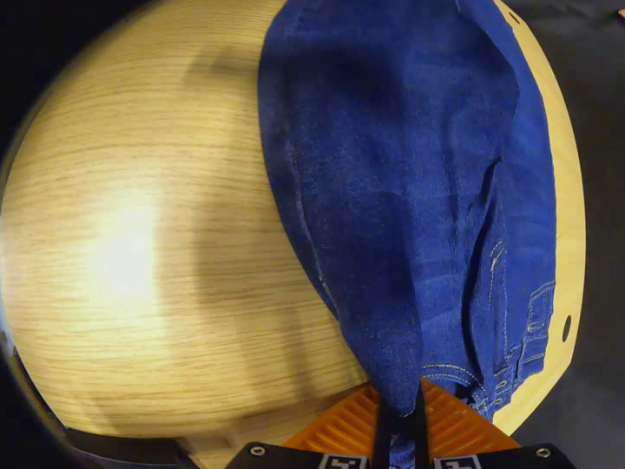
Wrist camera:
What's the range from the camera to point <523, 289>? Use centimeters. About 18 centimeters.
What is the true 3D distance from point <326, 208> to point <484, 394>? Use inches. About 7 inches.
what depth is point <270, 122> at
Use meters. About 0.10 meters.
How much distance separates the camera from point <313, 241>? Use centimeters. About 10 centimeters.
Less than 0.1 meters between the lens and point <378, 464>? Yes.
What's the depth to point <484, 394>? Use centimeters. About 13 centimeters.
